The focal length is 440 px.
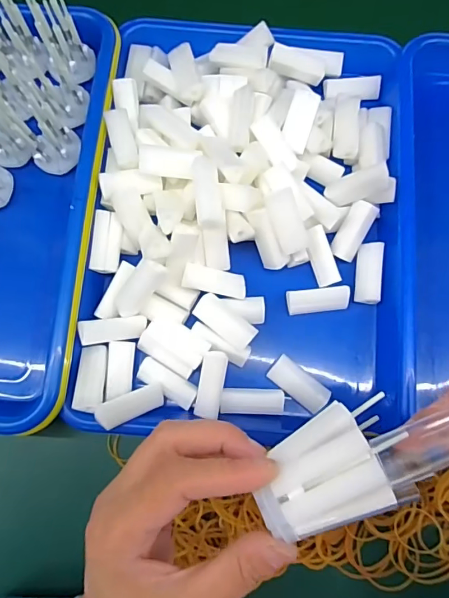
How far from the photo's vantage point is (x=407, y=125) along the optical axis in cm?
34.5

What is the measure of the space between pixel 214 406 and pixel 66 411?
100mm

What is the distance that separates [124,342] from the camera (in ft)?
1.047

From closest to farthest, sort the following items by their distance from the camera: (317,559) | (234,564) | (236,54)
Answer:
(234,564), (317,559), (236,54)

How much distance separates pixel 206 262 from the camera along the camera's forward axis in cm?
32.8

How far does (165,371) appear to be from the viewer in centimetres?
32.4

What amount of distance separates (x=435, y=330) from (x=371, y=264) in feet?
0.232

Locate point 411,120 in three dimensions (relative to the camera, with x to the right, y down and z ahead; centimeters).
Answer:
(14.6, -14.0, 34.6)

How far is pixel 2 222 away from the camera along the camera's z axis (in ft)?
1.136

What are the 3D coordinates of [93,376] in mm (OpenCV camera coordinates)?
(-91, 54, 305)

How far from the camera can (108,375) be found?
0.314 metres

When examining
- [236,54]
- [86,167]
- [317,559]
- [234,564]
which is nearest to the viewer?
[234,564]

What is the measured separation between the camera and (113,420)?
293 mm

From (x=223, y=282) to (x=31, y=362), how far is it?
151 millimetres

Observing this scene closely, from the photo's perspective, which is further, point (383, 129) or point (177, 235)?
point (383, 129)

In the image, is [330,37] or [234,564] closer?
[234,564]

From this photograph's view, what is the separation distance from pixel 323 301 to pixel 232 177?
11.4cm

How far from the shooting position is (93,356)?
31.1 cm

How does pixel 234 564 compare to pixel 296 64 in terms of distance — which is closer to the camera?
pixel 234 564

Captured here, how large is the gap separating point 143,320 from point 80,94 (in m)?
0.186

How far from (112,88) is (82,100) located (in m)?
0.026

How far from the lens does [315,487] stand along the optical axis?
7.30 inches

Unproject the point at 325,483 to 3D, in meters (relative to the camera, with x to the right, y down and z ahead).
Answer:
(0.042, 0.078, 0.185)
